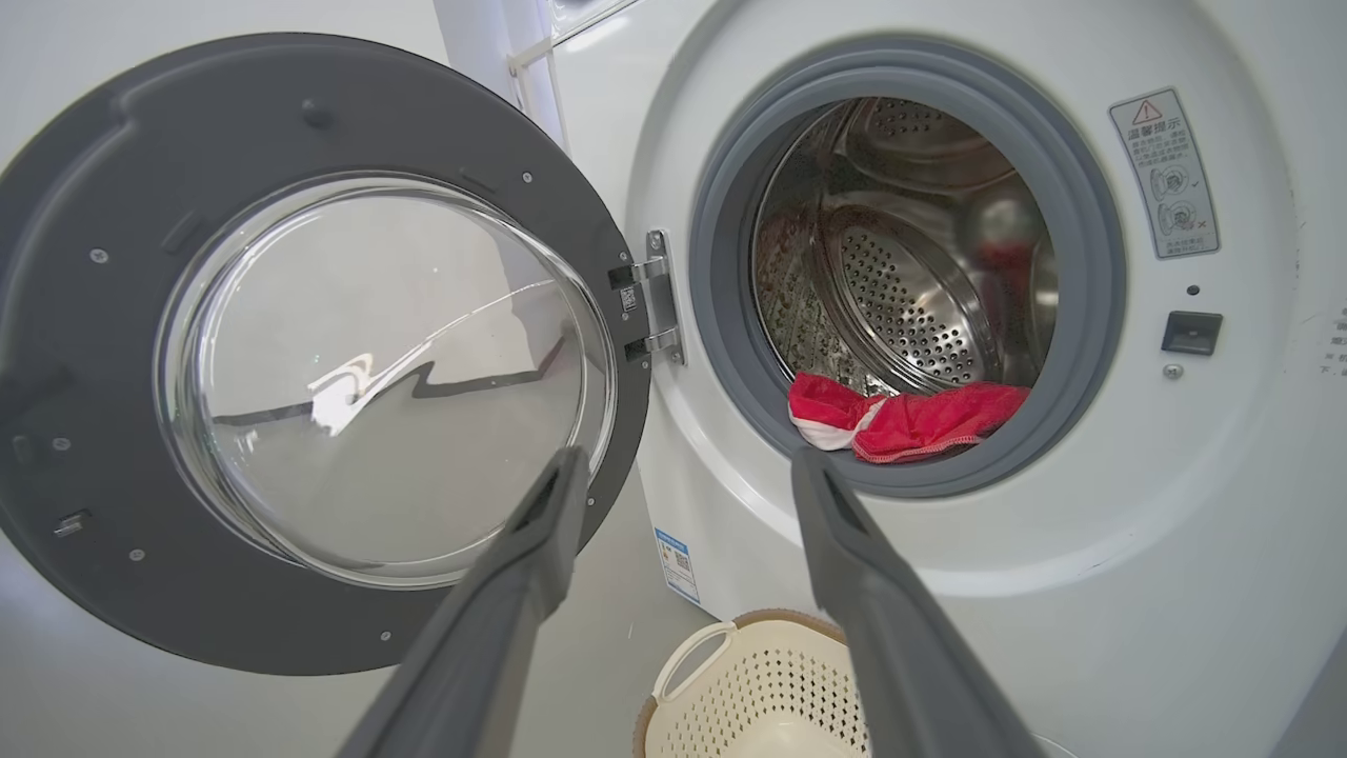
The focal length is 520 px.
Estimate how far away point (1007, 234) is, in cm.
58.9
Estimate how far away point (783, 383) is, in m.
0.526
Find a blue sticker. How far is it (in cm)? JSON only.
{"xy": [675, 562], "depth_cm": 69.3}
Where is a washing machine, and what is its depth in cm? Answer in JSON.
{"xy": [1053, 589], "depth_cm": 33.2}
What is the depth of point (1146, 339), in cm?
26.6
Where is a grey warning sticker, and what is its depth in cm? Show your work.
Pixel: (1166, 175)
Endpoints: (1142, 95), (1196, 255)
Apparent span = √((1196 - 1142)² + (255 - 95)²) = 169 px
True span ≈ 8.2 cm
Depth = focal length × true span / apparent span = 520 × 8.2 / 169 = 25.2 cm
